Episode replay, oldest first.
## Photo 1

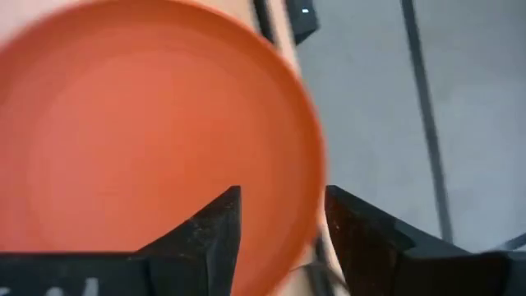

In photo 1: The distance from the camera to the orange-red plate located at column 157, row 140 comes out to 19.3 cm.
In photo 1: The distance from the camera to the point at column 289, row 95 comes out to 21.7 cm.
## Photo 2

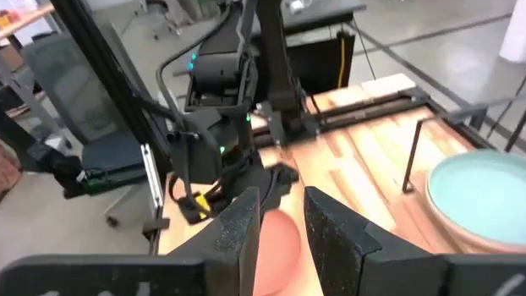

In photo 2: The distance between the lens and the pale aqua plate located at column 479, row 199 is 45.3 cm.
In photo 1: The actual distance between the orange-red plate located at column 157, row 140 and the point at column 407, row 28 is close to 149.1 cm.
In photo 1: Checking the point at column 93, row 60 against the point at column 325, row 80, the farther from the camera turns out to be the point at column 325, row 80.
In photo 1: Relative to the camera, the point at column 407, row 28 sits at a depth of 130.4 cm.
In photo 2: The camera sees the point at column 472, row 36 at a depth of 293.5 cm.
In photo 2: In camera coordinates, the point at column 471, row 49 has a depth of 274.4 cm.
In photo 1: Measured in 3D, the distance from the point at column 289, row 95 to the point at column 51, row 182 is 18.0 cm.
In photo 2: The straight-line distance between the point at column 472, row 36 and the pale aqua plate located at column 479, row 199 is 335.5 cm.
